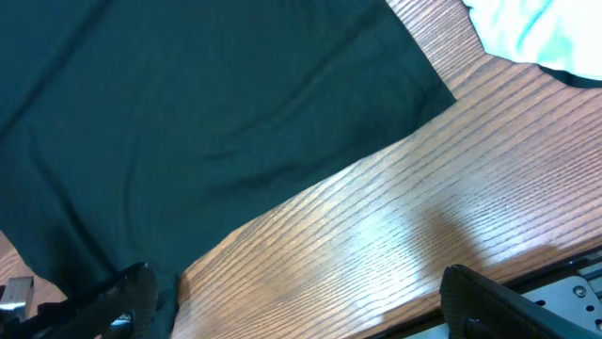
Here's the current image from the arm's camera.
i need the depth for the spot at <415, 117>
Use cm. 29.0 centimeters
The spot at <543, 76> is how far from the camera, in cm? 25.6 centimeters
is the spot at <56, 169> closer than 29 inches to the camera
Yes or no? yes
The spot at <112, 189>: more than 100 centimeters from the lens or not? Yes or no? no
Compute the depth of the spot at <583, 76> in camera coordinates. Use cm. 23.8 centimeters
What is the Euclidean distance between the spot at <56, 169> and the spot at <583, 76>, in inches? 23.5 inches
